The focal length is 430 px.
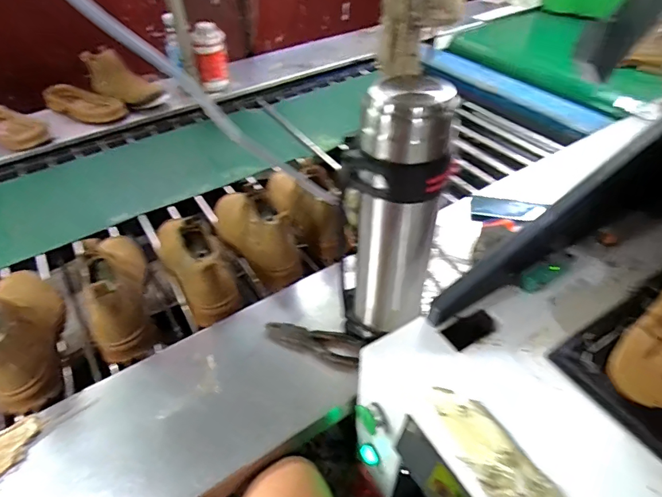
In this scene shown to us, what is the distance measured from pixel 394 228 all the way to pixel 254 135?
1117mm

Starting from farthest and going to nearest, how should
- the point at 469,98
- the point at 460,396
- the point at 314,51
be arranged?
1. the point at 314,51
2. the point at 469,98
3. the point at 460,396

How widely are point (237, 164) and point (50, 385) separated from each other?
1046 mm

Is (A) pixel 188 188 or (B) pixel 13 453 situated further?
(A) pixel 188 188

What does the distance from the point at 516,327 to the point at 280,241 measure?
1.407 feet

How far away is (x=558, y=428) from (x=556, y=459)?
0.106 feet

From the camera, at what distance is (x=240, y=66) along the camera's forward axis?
173.4 cm

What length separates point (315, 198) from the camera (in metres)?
0.86

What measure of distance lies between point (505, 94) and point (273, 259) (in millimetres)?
1123

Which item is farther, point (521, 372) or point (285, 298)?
point (285, 298)

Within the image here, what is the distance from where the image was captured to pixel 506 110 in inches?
54.65

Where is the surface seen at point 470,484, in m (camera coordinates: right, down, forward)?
(0.136, 0.230, 0.417)

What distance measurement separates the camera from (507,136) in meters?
1.31

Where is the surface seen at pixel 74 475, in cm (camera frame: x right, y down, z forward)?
(-33.8, 29.9, 56.3)

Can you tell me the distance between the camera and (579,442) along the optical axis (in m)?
0.43

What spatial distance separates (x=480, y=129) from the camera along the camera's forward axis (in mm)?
1341

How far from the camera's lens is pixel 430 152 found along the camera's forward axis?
46.4cm

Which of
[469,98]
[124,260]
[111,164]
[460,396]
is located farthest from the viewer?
[469,98]

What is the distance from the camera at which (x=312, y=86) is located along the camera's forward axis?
63.96 inches

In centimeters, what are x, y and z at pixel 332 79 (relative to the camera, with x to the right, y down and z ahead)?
(0.6, -65.9, 166.9)

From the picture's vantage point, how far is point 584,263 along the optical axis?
636 millimetres

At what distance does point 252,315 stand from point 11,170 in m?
0.97

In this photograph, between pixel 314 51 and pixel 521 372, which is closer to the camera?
pixel 521 372
